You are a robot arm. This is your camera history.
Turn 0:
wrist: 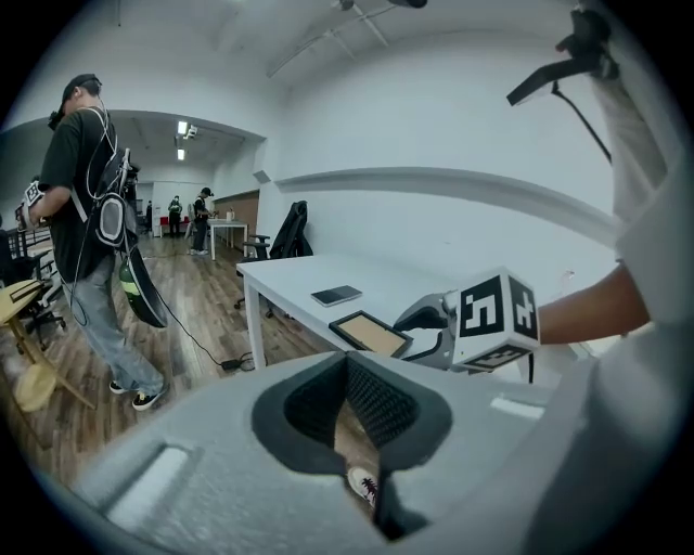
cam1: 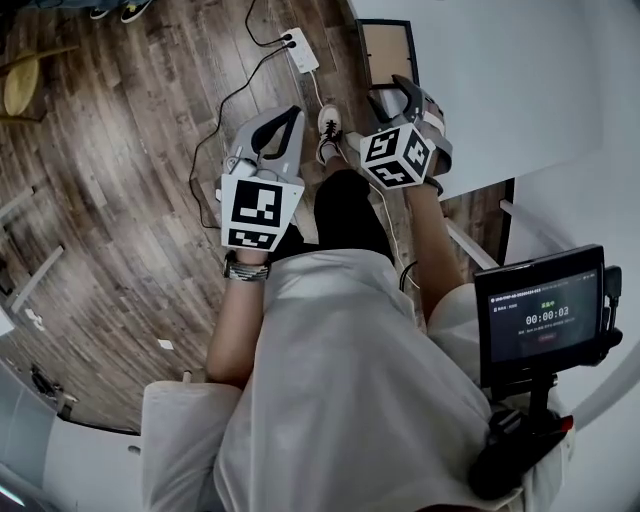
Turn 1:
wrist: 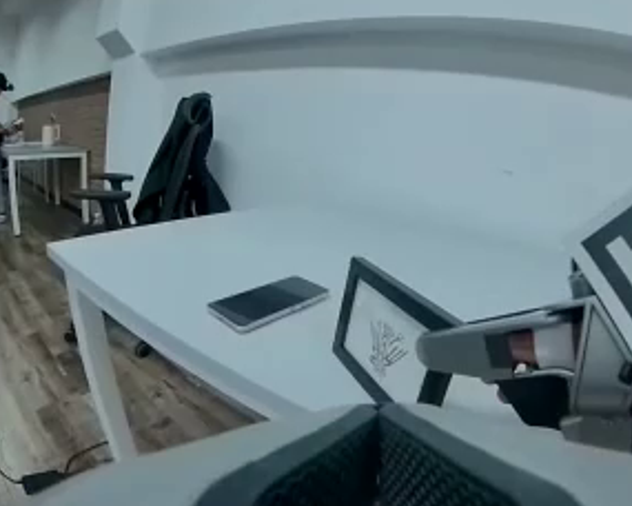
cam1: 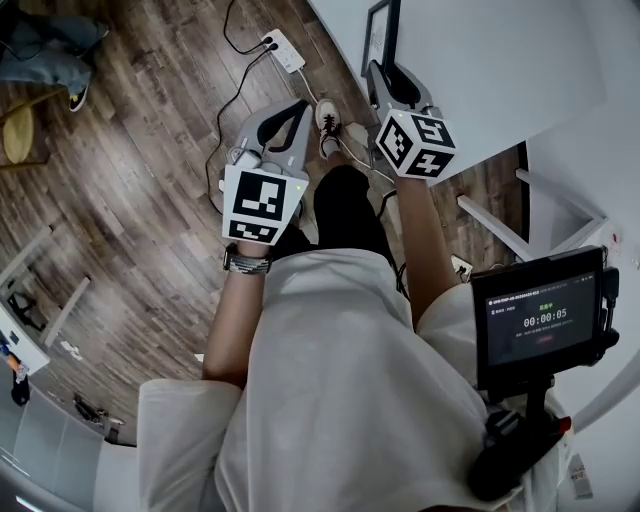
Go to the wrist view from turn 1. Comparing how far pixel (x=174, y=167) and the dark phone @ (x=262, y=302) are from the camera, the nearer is the dark phone @ (x=262, y=302).
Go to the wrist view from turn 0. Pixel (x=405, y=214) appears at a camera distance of 1255 mm.
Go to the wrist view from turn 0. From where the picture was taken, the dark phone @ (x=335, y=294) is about 508 mm away.
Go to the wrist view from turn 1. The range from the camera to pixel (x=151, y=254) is 615 mm.
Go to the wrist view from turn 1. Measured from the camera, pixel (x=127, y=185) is 2449 mm away.
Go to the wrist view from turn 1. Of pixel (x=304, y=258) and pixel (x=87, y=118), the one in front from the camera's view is pixel (x=304, y=258).
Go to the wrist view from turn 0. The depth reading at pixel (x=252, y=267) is 658 mm.
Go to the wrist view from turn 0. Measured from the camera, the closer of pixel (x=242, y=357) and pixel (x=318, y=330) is pixel (x=318, y=330).
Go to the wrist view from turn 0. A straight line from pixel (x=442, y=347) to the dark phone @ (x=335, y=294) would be 362 mm long.
